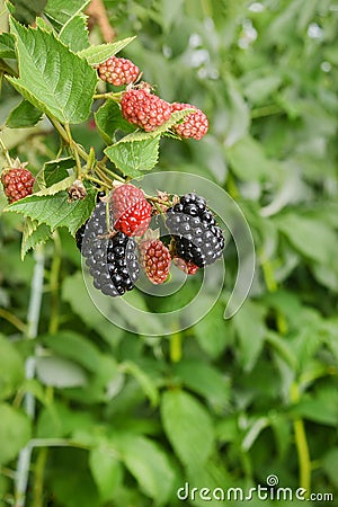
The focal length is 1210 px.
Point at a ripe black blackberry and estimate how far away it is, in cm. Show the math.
Location: (108, 255)
Endpoints: (91, 215), (124, 292)
Size in the image = √((124 - 91)² + (292 - 215)²) = 84 px
Actual size ≈ 3.0 cm
Depth = focal length × actual size / size in the image = 1210 × 3.0 / 84 = 43.2 cm
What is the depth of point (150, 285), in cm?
46.4
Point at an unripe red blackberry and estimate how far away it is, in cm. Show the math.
Location: (130, 210)
Endpoints: (123, 185), (138, 234)
Size in the image = √((138 - 123)² + (234 - 185)²) = 51 px
Actual size ≈ 1.8 cm
Depth = focal length × actual size / size in the image = 1210 × 1.8 / 51 = 42.7 cm
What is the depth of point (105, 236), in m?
0.439
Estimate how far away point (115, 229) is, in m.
0.440
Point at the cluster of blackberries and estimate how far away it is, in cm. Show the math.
Location: (148, 252)
Endpoints: (79, 248), (221, 231)
Size in the image = √((221 - 79)² + (248 - 231)²) = 143 px
Actual size ≈ 5.2 cm
Depth = focal length × actual size / size in the image = 1210 × 5.2 / 143 = 44.0 cm
